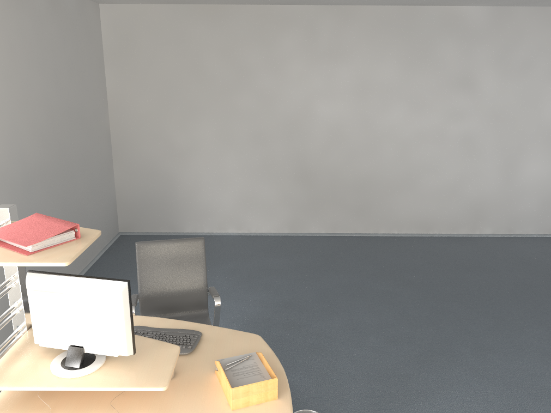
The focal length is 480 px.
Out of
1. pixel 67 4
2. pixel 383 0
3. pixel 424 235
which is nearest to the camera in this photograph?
pixel 67 4

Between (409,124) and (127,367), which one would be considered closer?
(127,367)

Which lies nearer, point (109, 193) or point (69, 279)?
point (69, 279)

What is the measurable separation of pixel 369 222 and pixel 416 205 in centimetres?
68

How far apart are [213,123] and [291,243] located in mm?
1885

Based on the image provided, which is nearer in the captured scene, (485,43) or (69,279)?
(69,279)

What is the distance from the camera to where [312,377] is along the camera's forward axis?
3630 millimetres

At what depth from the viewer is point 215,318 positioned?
3.22 metres

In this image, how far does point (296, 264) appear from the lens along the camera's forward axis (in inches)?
226

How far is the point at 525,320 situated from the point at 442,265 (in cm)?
133

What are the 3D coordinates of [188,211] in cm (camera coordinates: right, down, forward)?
(-120, 6, 666)

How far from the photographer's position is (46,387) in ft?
6.92

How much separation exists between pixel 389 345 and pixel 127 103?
4.41 m

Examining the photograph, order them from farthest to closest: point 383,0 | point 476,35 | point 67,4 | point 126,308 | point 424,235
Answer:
point 424,235 > point 476,35 > point 383,0 > point 67,4 > point 126,308

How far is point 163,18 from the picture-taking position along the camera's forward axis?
5.98 metres

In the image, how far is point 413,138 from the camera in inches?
252

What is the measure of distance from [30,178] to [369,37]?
4.22 meters

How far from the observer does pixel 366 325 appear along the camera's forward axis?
439 cm

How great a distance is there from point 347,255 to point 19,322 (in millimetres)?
4128

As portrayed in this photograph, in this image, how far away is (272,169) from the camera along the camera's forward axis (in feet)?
21.3

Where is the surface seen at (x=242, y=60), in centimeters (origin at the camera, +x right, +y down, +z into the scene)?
(-42, -185, 611)

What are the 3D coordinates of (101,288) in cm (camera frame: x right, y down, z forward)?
(-78, 37, 217)

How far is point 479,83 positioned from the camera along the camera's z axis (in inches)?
244
